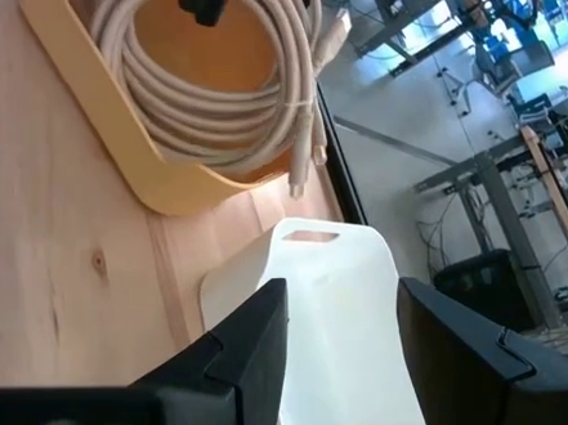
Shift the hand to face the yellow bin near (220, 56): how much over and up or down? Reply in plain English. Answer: Roughly 8.3 cm left and 6.8 cm up.
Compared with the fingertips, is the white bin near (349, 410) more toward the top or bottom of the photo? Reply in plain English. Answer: The white bin near (349, 410) is nearer the bottom of the photo than the fingertips.
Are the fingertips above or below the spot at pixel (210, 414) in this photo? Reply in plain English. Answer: The fingertips appear above the spot at pixel (210, 414) in the photo.
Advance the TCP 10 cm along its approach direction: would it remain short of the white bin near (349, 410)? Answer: Yes.
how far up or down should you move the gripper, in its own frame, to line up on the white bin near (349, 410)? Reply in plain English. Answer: It's 20.3 cm down.
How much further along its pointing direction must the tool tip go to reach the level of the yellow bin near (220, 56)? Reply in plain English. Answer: Something like 25.8 cm.
